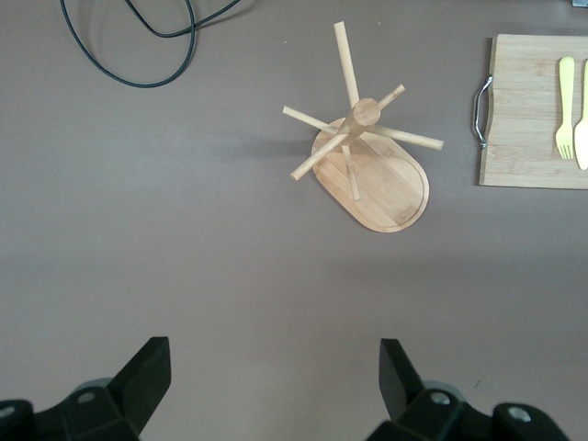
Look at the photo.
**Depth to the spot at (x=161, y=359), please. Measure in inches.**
about 5.6 in

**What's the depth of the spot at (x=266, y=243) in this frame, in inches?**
about 24.4 in

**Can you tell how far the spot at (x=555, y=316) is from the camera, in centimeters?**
about 62.7 cm

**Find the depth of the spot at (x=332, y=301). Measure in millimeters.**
about 631 mm

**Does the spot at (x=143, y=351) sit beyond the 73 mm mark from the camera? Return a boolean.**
true

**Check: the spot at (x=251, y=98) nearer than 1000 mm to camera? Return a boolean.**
true

